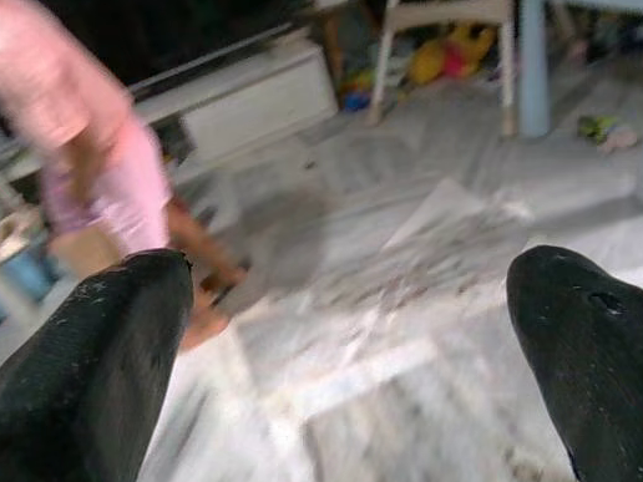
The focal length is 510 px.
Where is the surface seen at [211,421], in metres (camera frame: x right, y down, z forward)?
(-0.227, 0.374, 1.046)

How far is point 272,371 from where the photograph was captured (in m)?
1.100

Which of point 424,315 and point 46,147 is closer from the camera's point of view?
point 46,147

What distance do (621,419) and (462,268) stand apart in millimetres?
1140

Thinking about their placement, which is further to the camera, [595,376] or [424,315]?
[424,315]

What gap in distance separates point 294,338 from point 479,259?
18.19 inches

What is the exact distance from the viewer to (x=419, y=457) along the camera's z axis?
869 mm

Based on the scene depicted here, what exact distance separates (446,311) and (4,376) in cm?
107.9

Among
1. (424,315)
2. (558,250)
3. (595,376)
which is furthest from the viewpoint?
(424,315)

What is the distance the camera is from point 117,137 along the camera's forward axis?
967 mm

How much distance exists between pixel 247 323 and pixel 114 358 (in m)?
1.194

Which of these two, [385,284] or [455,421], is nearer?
[455,421]

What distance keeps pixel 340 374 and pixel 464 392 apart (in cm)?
24.8

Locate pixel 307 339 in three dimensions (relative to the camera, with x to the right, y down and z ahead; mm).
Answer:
(-32, 222, 1141)

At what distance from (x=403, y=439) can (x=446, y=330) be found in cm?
25.0

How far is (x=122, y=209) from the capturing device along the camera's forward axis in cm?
101.8

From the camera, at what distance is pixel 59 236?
3.662 ft

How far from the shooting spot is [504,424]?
873mm

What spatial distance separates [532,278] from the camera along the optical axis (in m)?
0.091

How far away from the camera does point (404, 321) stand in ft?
3.605

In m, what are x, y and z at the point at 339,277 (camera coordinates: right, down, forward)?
(0.045, 0.091, 1.268)

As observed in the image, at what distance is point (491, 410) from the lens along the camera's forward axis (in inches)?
35.25

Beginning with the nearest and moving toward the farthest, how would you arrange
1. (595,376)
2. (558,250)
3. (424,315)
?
(595,376) → (558,250) → (424,315)
